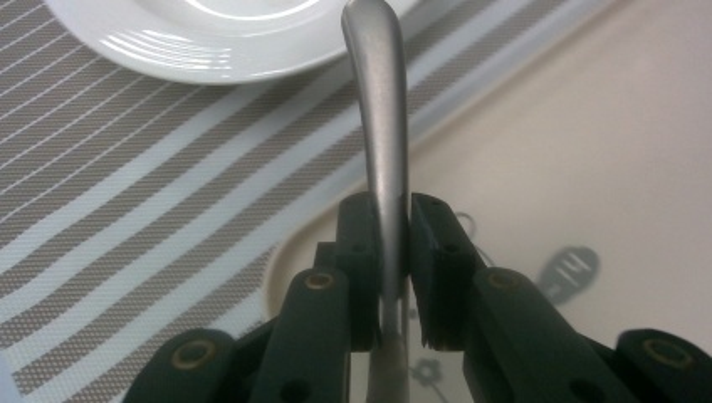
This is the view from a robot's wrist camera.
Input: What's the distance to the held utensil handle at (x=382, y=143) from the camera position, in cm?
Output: 9.8
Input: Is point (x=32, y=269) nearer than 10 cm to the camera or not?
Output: no
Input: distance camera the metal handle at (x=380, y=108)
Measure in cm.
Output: 9.8
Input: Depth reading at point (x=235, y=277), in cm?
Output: 16.3
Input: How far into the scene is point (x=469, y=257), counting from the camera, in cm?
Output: 7.3
